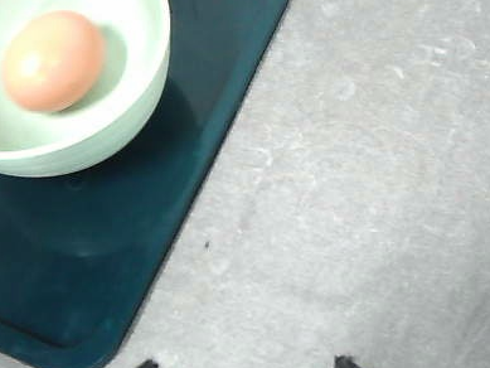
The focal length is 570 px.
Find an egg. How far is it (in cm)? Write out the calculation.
Position in the image: (52, 64)
Opposite edges: (14, 101), (91, 23)
Size in the image = √((91 - 14)² + (101 - 23)²) = 110 px
Real size ≈ 5.7 cm
Depth = focal length × real size / size in the image = 570 × 5.7 / 110 = 29.5 cm
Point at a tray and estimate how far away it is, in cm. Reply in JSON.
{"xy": [38, 267], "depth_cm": 28.8}
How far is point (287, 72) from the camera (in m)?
0.326
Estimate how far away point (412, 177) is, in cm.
29.6
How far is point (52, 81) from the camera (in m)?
0.289
